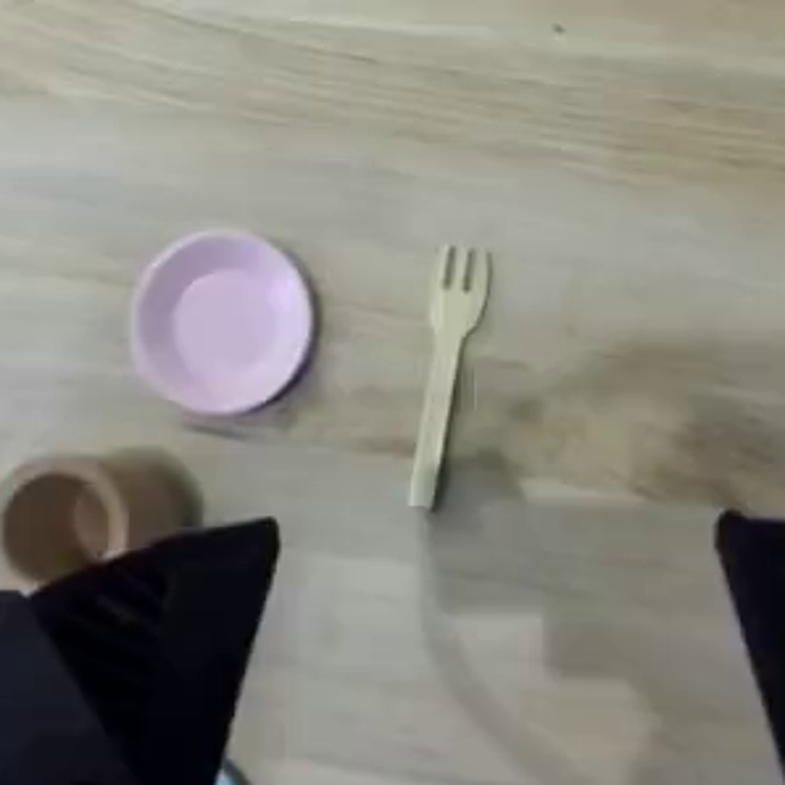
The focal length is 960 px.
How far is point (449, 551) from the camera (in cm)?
41.2
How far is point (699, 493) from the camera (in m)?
0.404
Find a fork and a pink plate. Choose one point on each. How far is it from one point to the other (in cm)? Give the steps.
Fork: at (446, 372), depth ≈ 41.2 cm
Pink plate: at (219, 325), depth ≈ 41.5 cm
Offset across the image ≈ 10.0 cm
Depth offset = 41.5 − 41.2 = 0.3 cm
Distance = √(offset across the image² + depth offset²) = √(10.0² + 0.3²) = 10.0 cm
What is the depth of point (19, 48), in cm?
43.3
